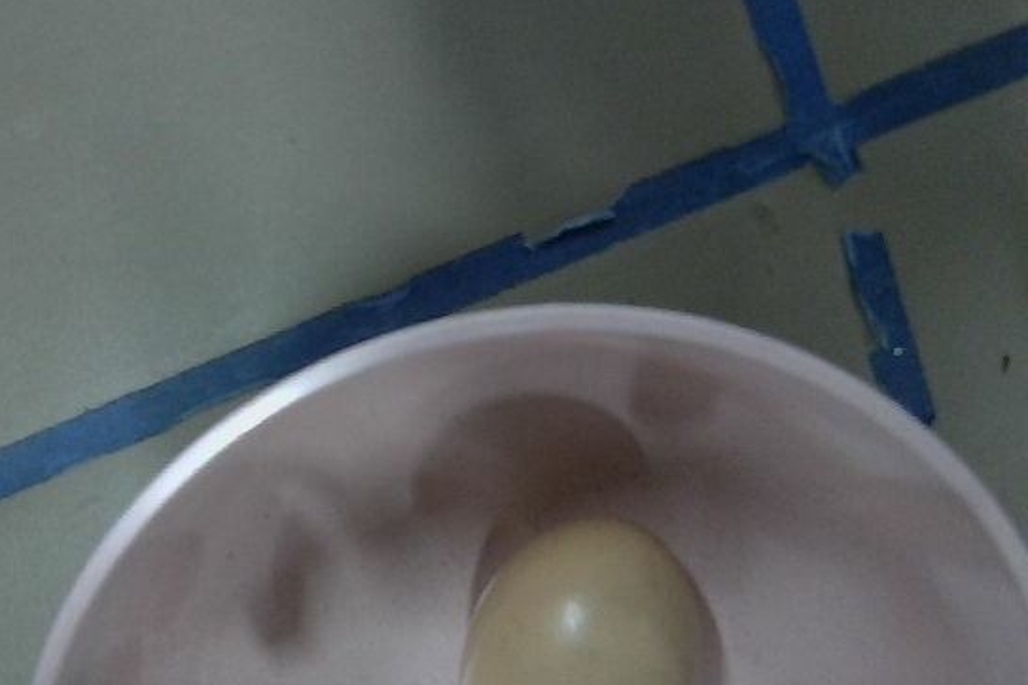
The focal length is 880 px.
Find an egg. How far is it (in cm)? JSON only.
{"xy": [584, 632], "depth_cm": 15.4}
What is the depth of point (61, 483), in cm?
18.2
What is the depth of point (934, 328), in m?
0.181
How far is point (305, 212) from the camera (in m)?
0.174
